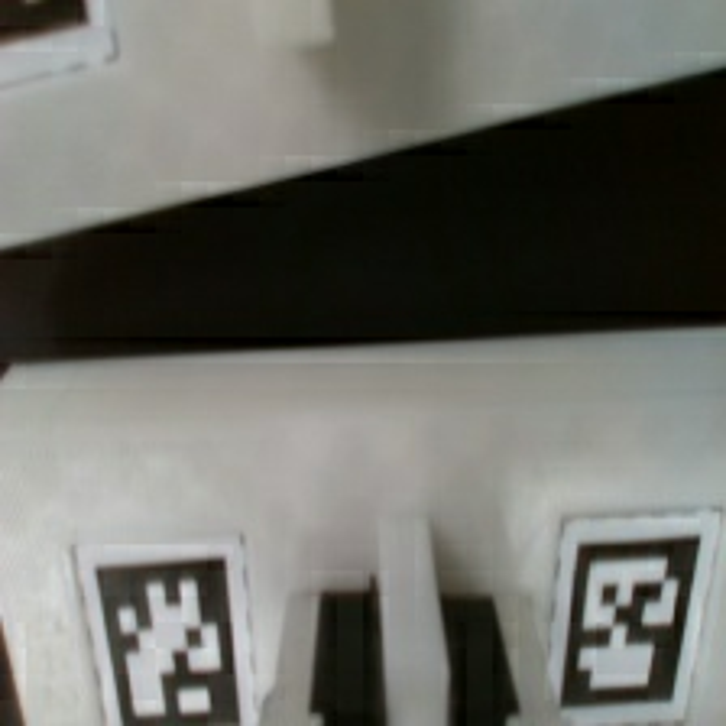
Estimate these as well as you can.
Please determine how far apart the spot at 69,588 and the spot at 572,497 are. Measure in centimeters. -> 7.0 cm
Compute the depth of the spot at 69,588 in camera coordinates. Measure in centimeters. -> 7.2 cm
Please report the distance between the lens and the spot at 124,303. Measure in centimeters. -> 8.7 cm
